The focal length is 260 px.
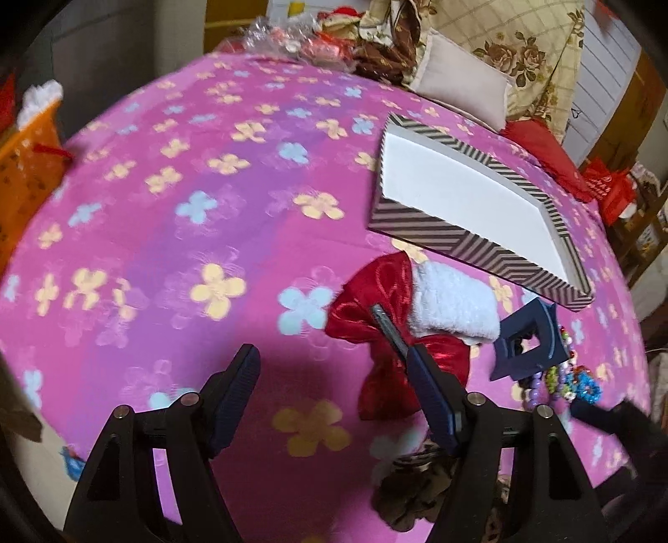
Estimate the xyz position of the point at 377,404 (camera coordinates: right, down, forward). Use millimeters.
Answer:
(25, 72, 137)

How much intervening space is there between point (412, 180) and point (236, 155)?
8.03 inches

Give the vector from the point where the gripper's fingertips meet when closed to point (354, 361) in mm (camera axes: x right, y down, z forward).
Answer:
(13, 17, 27)

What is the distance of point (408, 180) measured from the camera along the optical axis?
275 mm

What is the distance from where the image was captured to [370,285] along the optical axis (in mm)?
155

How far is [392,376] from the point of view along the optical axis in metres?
0.141

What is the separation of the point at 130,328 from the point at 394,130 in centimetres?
39.7

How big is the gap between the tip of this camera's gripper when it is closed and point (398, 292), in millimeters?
53

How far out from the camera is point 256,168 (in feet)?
0.779

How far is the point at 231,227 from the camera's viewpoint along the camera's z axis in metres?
0.192

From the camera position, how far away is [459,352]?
0.497ft

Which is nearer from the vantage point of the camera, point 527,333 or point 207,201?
point 527,333

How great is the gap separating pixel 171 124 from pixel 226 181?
195 mm

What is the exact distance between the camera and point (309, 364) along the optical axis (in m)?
0.151

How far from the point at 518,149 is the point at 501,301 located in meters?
0.543

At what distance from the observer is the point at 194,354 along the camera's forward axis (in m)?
0.137

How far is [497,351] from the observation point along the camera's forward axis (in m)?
0.178

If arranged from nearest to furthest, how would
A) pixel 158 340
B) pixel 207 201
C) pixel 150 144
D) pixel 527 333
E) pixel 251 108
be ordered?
pixel 158 340 → pixel 527 333 → pixel 207 201 → pixel 150 144 → pixel 251 108

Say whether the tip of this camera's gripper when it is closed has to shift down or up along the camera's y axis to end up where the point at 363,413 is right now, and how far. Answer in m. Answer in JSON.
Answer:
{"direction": "down", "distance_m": 0.045}

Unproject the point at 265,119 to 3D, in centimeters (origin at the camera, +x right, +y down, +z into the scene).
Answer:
(-9.6, -22.5, 30.0)

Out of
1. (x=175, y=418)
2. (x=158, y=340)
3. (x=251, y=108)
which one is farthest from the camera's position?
(x=251, y=108)

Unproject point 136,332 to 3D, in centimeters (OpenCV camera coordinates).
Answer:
(-13.3, 3.5, 13.3)

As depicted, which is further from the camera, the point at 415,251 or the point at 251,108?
the point at 251,108

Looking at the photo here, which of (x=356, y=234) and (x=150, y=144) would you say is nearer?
(x=356, y=234)

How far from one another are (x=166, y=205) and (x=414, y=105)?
57.1 centimetres

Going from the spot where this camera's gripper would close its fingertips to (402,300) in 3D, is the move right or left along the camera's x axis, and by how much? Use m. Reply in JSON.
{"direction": "right", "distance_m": 0.042}

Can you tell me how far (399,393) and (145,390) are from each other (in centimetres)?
15.6
